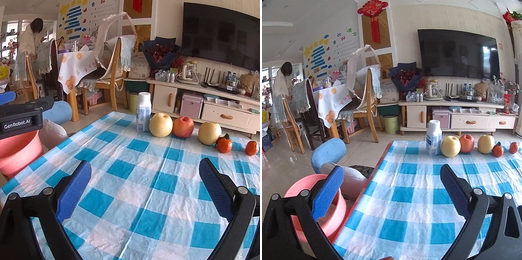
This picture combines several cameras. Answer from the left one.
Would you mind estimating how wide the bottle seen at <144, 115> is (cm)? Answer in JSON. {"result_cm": 4.7}
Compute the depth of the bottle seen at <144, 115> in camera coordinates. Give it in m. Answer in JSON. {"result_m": 0.478}
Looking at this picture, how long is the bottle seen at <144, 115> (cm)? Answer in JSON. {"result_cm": 13.9}
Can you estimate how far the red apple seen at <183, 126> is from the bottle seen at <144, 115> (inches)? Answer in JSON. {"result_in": 5.3}
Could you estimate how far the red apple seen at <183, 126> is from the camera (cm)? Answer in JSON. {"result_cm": 45.6}
